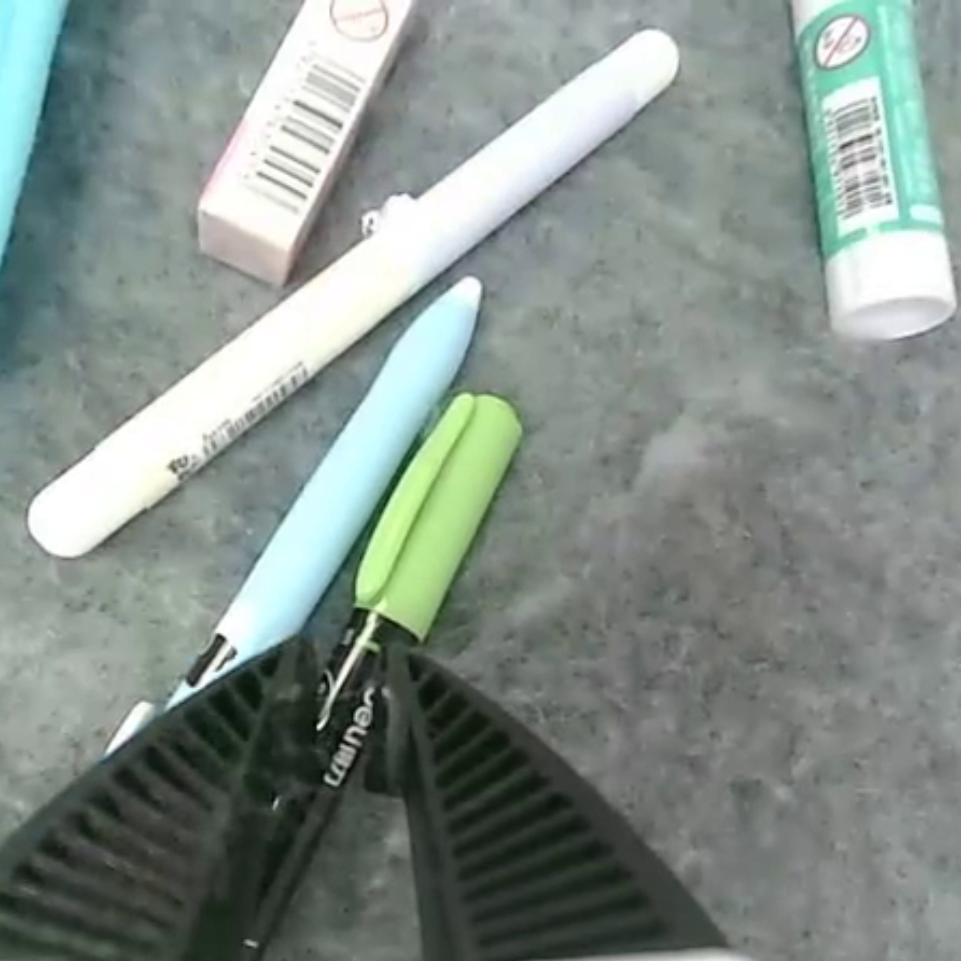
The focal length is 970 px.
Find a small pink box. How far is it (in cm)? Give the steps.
Pixel: (307, 134)
Opposite edges: (252, 99), (349, 146)
Span in pixels = √((349 − 252)² + (146 − 99)²) = 108 px
Physical span ≈ 1.7 cm
Distance from the camera = focal length × physical span ÷ span in pixels = 970 × 1.7 ÷ 108 = 15.3 cm
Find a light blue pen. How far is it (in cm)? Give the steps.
Pixel: (343, 488)
Opposite edges: (309, 484), (367, 521)
Span in pixels = √((367 − 309)² + (521 − 484)²) = 69 px
Physical span ≈ 1.1 cm
Distance from the camera = focal length × physical span ÷ span in pixels = 970 × 1.1 ÷ 69 = 15.5 cm
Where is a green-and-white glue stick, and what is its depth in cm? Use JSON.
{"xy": [865, 160], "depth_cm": 17.5}
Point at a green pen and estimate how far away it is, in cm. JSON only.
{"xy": [429, 520], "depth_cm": 15.0}
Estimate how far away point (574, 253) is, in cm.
17.6
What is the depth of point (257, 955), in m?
0.14
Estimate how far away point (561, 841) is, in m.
0.09
